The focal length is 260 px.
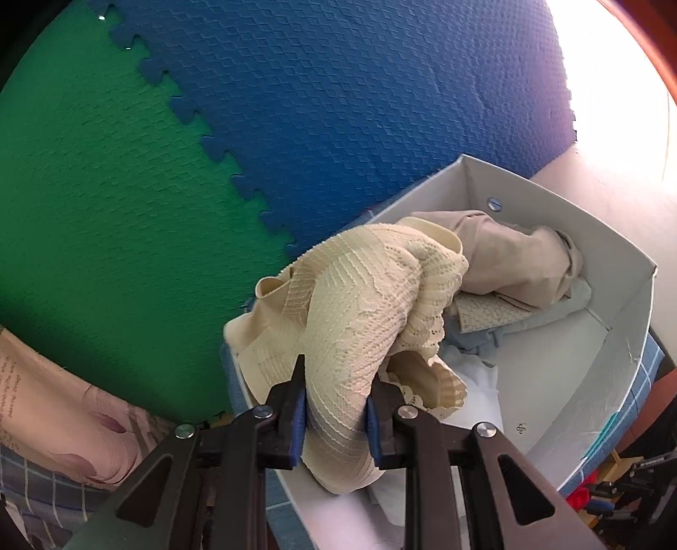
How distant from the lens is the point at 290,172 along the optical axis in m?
0.35

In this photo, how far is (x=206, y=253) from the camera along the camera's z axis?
373 mm

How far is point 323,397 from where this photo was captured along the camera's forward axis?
89 millimetres

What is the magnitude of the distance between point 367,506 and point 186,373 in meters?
0.49

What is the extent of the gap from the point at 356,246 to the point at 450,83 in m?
0.45

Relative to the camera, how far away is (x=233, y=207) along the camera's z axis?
1.146 feet

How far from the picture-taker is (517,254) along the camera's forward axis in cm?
15.6

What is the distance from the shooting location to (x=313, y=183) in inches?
14.65

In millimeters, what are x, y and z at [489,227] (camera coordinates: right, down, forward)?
(120, -49, 170)

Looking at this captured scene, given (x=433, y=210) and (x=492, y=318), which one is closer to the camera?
(x=492, y=318)

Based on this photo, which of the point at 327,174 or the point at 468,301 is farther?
the point at 327,174

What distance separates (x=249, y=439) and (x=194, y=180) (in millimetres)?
346

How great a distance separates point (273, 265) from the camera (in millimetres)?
439

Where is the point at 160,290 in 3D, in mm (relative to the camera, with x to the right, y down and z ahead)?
(-291, -2, 369)

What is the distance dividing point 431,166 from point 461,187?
214mm

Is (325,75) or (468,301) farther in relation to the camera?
(325,75)

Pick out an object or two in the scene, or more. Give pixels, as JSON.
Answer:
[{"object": "white shoe box", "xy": [609, 372]}]

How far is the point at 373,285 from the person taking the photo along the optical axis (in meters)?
0.10
